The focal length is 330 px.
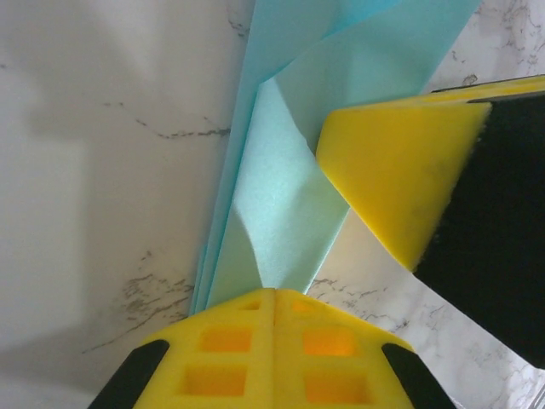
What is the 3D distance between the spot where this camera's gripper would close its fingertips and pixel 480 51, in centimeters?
13.5

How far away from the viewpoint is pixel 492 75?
0.489 feet

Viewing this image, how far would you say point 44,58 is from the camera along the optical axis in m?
0.05

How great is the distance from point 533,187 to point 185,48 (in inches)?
2.63

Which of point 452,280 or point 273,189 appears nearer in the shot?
point 452,280

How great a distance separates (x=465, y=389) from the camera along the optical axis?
214 mm

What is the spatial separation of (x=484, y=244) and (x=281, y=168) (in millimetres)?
47

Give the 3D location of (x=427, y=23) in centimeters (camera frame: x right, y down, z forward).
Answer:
(5.0, -5.8, 10.6)

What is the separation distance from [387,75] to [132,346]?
99mm

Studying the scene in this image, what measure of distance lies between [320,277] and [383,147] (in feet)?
0.16

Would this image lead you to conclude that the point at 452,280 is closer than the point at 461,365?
Yes

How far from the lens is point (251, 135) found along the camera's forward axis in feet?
0.26

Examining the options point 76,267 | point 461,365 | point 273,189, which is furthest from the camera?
point 461,365

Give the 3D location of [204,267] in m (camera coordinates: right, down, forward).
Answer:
(-0.016, 0.015, 0.079)

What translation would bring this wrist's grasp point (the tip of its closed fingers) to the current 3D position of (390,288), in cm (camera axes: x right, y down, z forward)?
(4.6, 0.4, 3.6)

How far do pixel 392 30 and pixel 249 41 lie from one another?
0.05 m

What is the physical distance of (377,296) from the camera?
0.13 m

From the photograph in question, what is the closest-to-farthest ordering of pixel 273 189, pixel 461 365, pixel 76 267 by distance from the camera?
pixel 76 267 < pixel 273 189 < pixel 461 365

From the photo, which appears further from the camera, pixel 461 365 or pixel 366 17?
pixel 461 365

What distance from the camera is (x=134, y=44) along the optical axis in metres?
0.06

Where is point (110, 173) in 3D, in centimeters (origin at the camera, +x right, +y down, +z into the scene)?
(-3.0, -0.6, 6.2)

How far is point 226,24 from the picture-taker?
7.0cm

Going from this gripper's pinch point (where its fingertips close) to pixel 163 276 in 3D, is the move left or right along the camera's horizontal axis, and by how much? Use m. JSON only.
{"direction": "left", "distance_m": 0.025}

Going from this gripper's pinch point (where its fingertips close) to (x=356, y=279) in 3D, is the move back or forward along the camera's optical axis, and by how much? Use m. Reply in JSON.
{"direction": "forward", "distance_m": 0.022}

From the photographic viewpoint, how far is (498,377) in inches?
10.07

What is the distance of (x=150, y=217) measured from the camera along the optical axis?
0.07 meters
